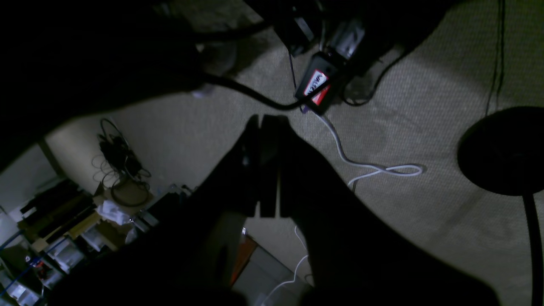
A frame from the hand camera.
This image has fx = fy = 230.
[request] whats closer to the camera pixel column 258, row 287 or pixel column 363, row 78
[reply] pixel column 363, row 78
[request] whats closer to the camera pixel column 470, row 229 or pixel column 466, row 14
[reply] pixel column 466, row 14
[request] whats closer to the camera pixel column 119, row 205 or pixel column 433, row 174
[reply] pixel column 433, row 174
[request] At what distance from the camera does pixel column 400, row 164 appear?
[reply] 62.5 centimetres
